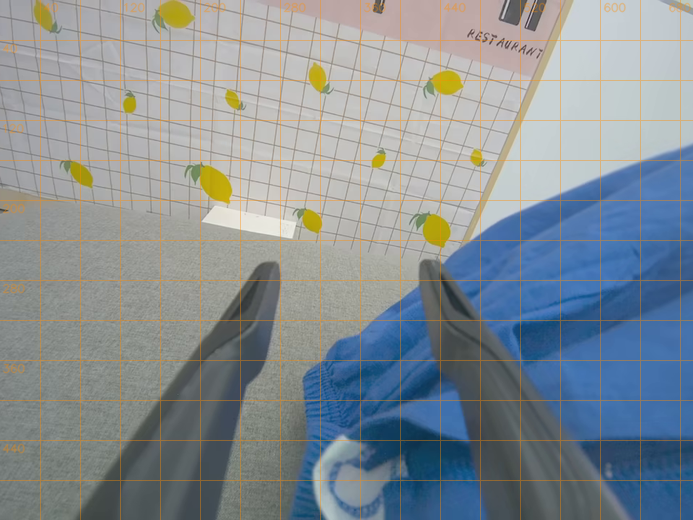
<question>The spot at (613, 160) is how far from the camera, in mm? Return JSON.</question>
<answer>{"value_mm": 1031}</answer>
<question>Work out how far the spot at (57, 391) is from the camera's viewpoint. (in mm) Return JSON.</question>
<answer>{"value_mm": 197}</answer>
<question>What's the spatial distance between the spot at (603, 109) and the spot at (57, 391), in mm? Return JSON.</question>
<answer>{"value_mm": 1260}</answer>
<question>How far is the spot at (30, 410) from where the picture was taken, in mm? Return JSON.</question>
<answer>{"value_mm": 185}</answer>
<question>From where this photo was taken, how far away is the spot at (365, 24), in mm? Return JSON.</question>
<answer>{"value_mm": 706}</answer>
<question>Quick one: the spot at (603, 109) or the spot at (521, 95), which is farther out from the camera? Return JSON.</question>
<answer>{"value": "spot at (603, 109)"}</answer>
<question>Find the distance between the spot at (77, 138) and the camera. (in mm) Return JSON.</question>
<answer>{"value_mm": 803}</answer>
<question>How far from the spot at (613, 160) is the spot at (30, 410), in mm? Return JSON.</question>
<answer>{"value_mm": 1332}</answer>
